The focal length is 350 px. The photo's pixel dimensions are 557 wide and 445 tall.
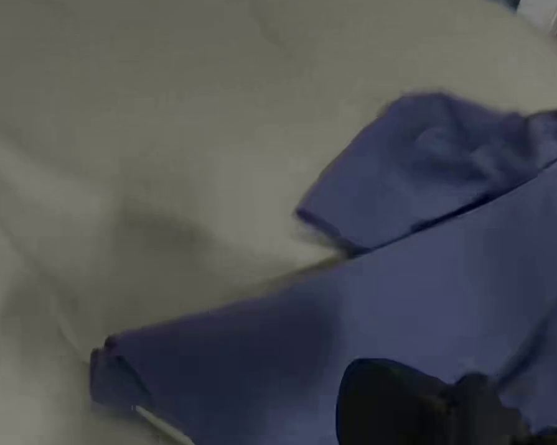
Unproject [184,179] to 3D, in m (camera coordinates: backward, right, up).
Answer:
(-0.187, -0.051, 0.024)

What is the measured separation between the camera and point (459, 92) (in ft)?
1.135

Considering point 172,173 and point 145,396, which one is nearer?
point 145,396

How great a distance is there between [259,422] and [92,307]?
0.089m

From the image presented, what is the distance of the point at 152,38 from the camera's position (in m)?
0.254

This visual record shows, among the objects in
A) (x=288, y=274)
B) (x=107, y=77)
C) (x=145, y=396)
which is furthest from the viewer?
(x=107, y=77)

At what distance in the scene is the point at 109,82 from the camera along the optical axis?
0.213m

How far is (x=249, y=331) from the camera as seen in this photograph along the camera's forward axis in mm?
147

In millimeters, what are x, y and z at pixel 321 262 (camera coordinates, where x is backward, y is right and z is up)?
(-186, 23, -21)

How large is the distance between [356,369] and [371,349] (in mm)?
74

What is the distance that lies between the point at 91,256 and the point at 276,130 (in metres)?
0.140

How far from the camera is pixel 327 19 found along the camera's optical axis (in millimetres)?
355

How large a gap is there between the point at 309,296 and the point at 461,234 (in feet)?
0.406

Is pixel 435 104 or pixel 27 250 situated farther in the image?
pixel 435 104

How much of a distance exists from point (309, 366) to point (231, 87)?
0.188 meters

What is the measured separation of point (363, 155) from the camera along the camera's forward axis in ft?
0.758

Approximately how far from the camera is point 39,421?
0.353 feet

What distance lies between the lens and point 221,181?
0.633 ft

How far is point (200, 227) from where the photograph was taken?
0.175 meters

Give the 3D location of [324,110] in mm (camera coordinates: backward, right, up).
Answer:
(-254, 37, 80)

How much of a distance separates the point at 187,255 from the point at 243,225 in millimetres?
33

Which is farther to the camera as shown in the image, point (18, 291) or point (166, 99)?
point (166, 99)

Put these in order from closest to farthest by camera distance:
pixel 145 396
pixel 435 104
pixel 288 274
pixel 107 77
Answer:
pixel 145 396 < pixel 288 274 < pixel 107 77 < pixel 435 104
